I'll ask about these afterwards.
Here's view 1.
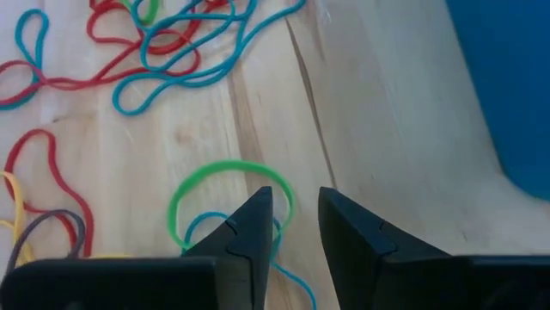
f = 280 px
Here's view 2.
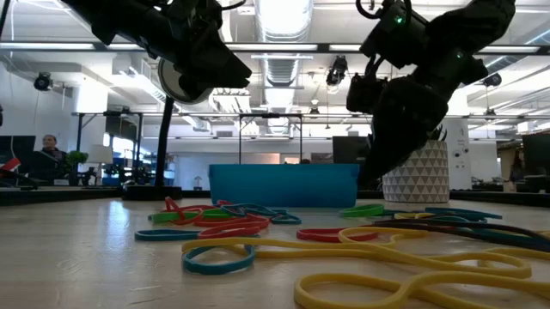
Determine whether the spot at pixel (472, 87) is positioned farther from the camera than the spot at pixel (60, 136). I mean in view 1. No
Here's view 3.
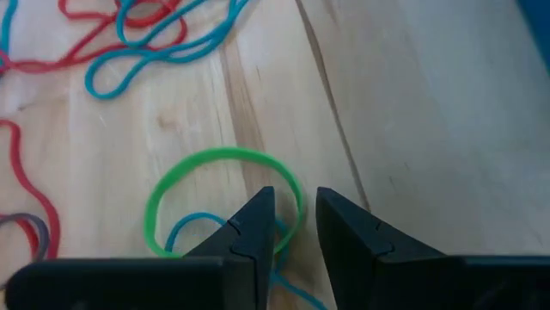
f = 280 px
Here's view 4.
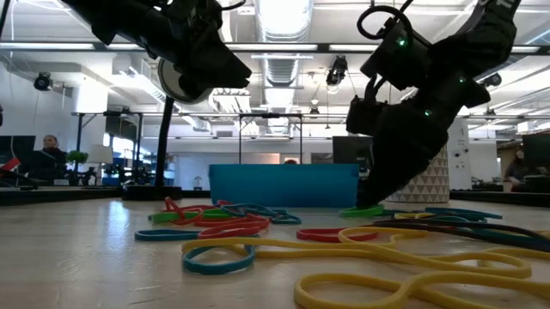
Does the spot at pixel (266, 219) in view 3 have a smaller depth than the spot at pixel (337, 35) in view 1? Yes
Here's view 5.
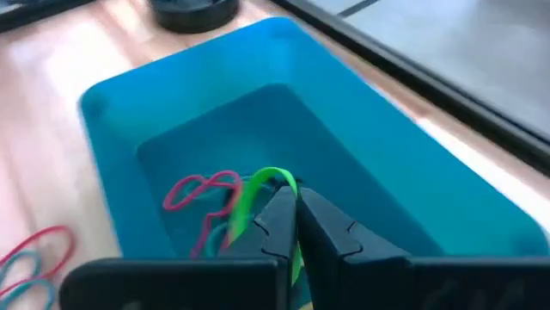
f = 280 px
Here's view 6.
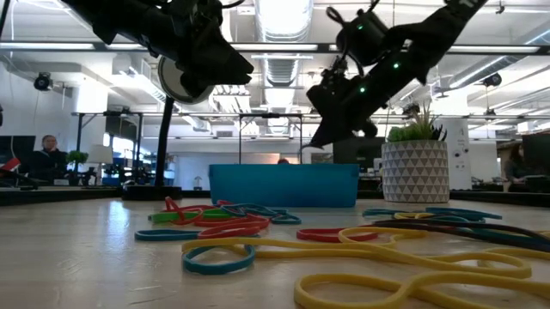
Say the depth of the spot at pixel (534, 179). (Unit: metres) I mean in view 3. 0.097 m
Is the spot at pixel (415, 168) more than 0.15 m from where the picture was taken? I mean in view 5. Yes
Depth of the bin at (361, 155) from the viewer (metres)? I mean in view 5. 0.233 m
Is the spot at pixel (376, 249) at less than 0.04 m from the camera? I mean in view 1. No
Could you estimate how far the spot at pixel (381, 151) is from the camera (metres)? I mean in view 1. 0.143 m
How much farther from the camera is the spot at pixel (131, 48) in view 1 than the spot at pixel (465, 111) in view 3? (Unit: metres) 0.077 m
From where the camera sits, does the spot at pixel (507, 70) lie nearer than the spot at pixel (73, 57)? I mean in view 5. No
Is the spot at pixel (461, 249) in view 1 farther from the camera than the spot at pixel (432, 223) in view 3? Yes
